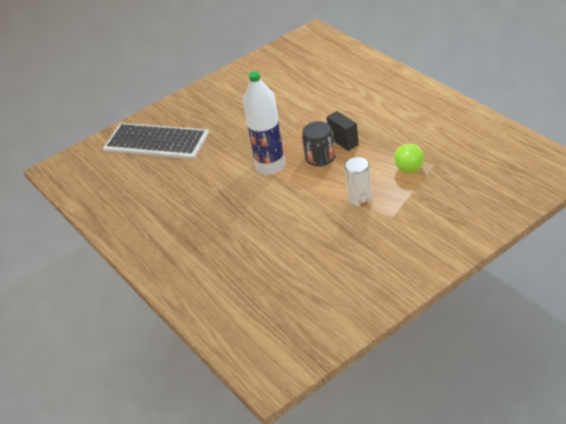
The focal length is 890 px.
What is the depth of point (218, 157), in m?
2.608
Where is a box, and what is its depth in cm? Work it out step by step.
Location: (343, 130)
Edge pixels: (337, 110), (351, 148)
Apparent span = √((351 − 337)² + (148 − 110)²) = 40 px
Physical span ≈ 11.9 cm
Depth = focal length × physical span / apparent span = 890 × 11.9 / 40 = 264.8 cm
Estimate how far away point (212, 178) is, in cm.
253.7
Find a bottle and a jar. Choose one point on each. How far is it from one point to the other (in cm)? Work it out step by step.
Bottle: at (263, 126), depth ≈ 240.6 cm
Jar: at (318, 143), depth ≈ 245.5 cm
Difference across the image ≈ 15.7 cm
Depth difference = 245.5 − 240.6 = 4.9 cm
Distance = √(difference across the image² + depth difference²) = √(15.7² + 4.9²) = 16.4 cm
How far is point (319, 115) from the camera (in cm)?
270.0
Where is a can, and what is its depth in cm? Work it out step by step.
Location: (358, 181)
Edge pixels: (356, 157), (361, 205)
Apparent span = √((361 − 356)² + (205 − 157)²) = 48 px
Physical span ≈ 13.2 cm
Depth = focal length × physical span / apparent span = 890 × 13.2 / 48 = 244.8 cm
